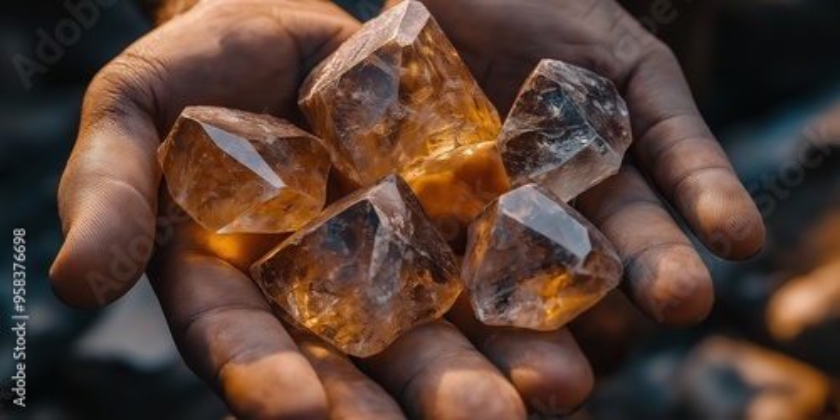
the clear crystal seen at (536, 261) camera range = 32.9 cm.
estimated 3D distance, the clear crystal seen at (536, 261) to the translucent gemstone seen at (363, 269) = 3.8 cm.
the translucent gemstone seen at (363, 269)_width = 4.2 cm.
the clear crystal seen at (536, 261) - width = 3.4 cm.
